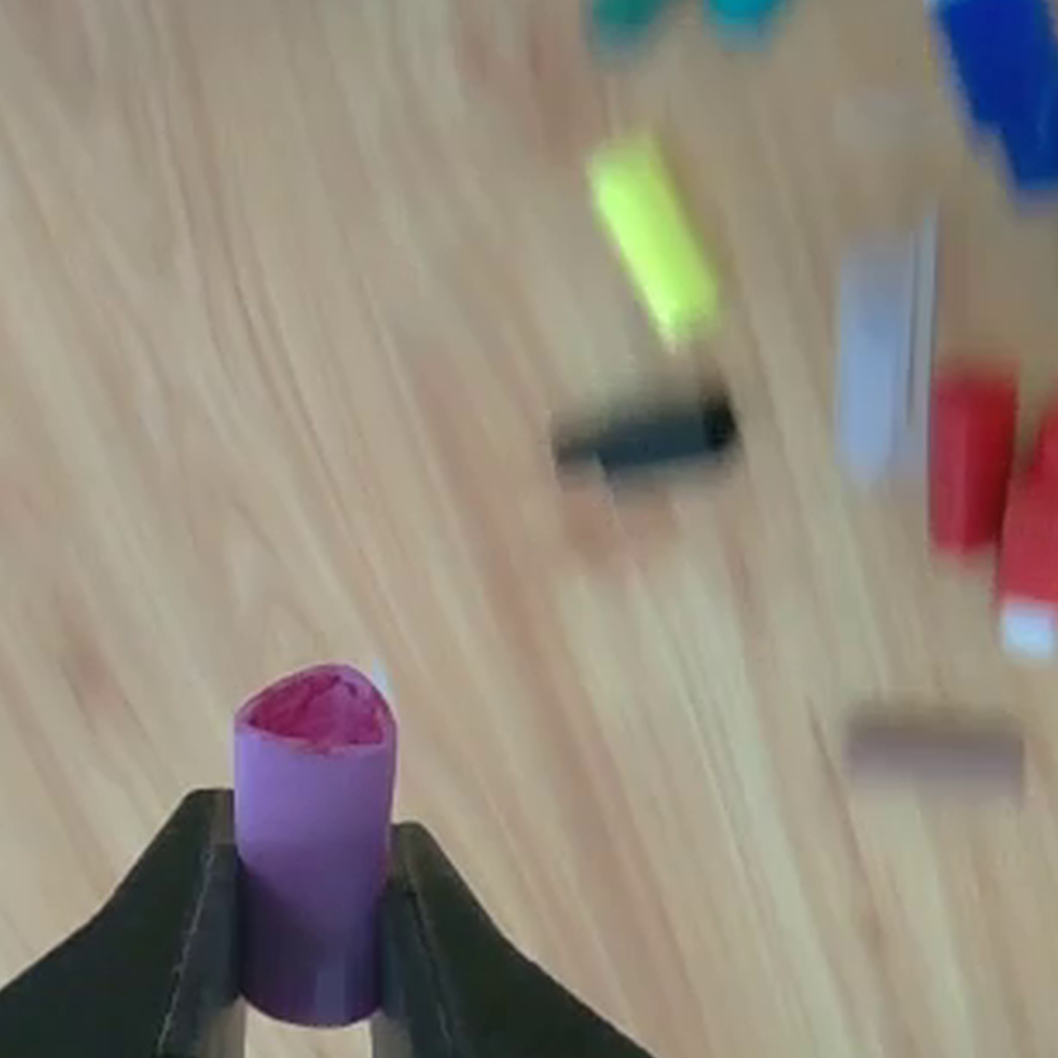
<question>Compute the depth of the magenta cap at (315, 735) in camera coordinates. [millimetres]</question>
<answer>124 mm</answer>
